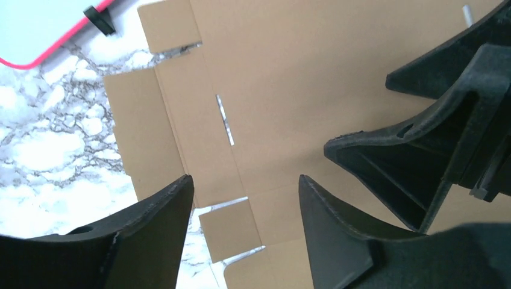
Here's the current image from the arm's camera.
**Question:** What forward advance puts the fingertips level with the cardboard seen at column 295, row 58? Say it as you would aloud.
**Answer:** Seventeen centimetres.

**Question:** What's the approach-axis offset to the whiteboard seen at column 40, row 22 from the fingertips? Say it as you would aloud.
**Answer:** Twenty-two centimetres.

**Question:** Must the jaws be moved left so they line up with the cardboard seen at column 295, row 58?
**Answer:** No.

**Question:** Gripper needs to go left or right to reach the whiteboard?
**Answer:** Left.

